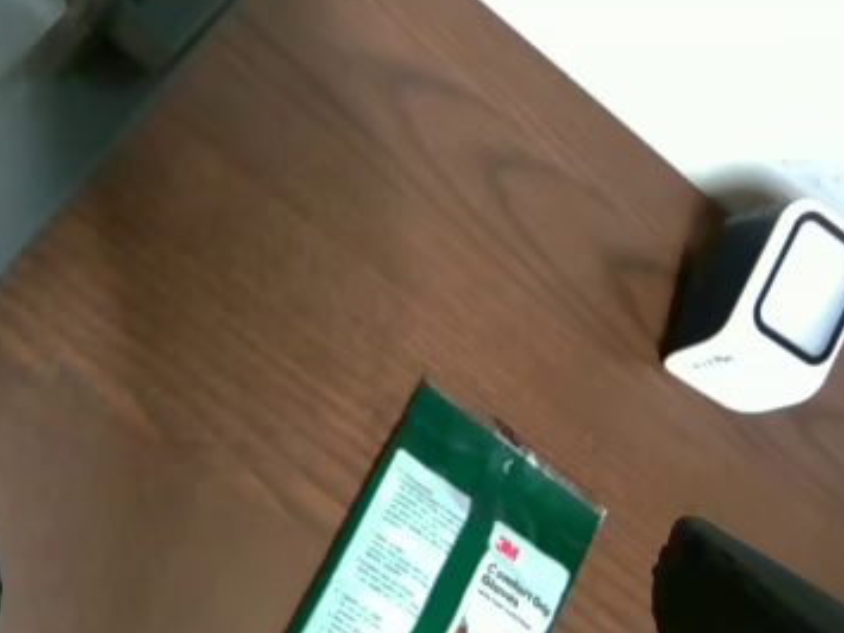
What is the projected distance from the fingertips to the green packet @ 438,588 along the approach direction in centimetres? Approximately 22.2 cm.
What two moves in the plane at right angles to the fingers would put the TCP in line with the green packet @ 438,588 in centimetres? 5.6 cm right and 24.8 cm down.
